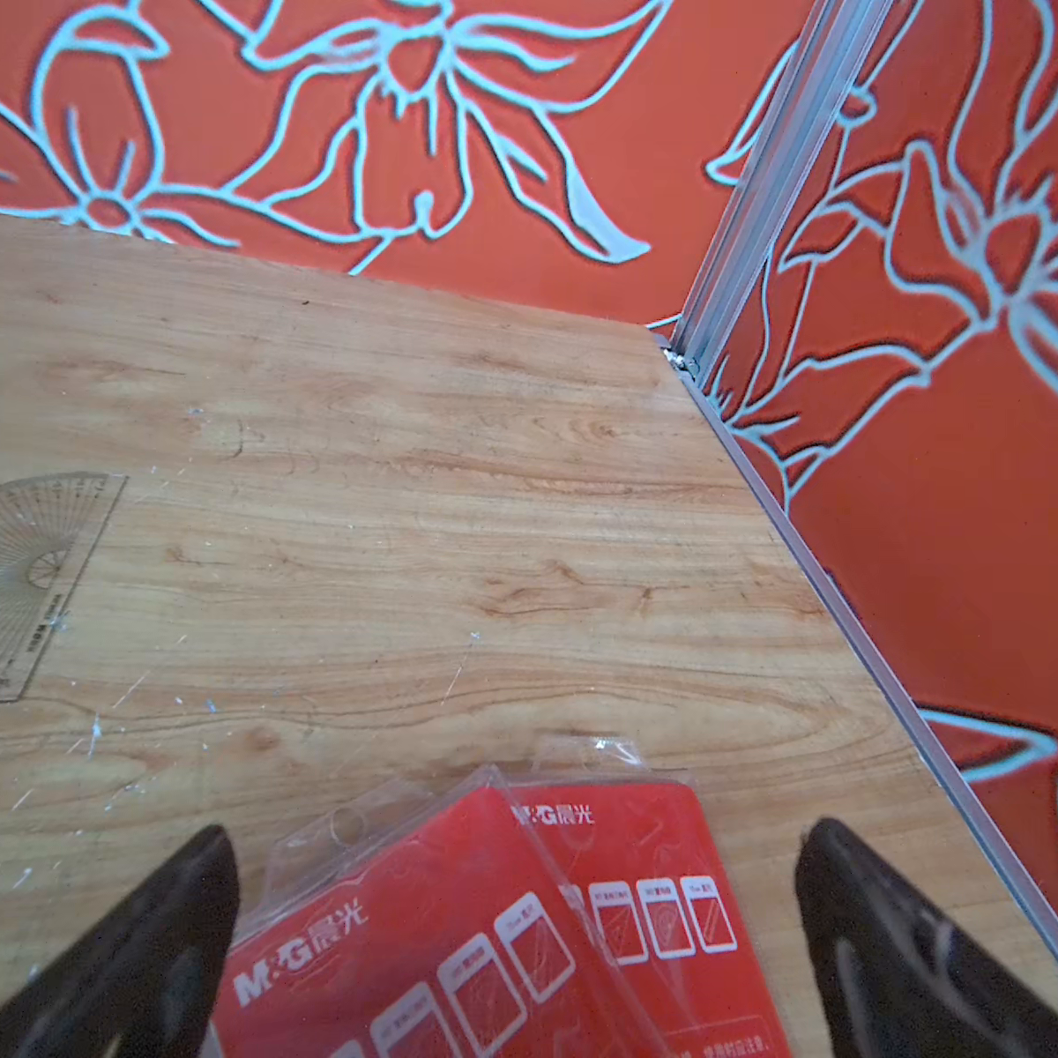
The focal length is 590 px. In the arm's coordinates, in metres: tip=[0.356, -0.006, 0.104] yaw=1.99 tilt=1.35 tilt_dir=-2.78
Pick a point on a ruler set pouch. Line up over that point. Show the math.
Ruler set pouch: at (413, 942)
Going straight down, the gripper lands at: (450, 989)
Gap right in the image ≈ -0.010 m
Gap up in the image ≈ 0.008 m
Image right, in the arm's axes = (cos(yaw), sin(yaw)) = (cos(1.99), sin(1.99)) = (-0.407, 0.913)
Image up, in the arm's axes = (-sin(yaw), cos(yaw)) = (-0.913, -0.407)
Move = gap right * image right + gap up * image up = -0.010 * (-0.407, 0.913) + 0.008 * (-0.913, -0.407) = (-0.003, -0.012) m
Target = tip + move = (0.356, -0.006) + (-0.003, -0.012) = (0.353, -0.018) m
Distance to move = sqrt((-0.003)^2 + (-0.012)^2) = 0.012 m
Already lined up (within 0.02 m)? 0.012 < 0.02, so yes
